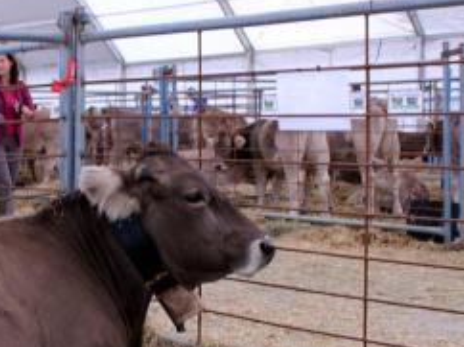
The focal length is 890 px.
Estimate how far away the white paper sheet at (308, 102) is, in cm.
439.1
